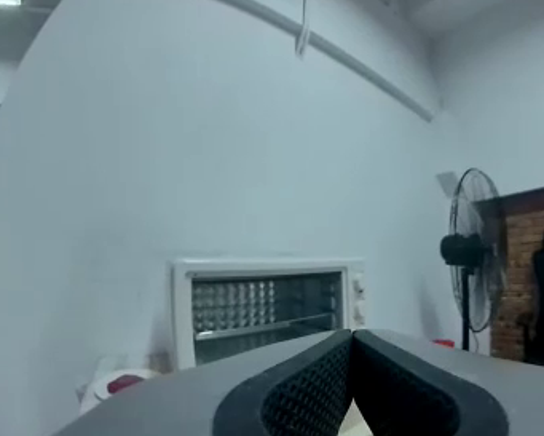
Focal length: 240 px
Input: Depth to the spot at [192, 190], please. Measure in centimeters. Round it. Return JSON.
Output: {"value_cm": 76}
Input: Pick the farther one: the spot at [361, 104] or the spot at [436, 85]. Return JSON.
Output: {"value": "spot at [436, 85]"}
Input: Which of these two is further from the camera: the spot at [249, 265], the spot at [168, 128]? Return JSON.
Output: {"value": "spot at [168, 128]"}
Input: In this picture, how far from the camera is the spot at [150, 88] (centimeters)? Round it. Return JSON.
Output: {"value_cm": 74}
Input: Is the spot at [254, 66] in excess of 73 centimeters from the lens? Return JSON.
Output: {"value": true}
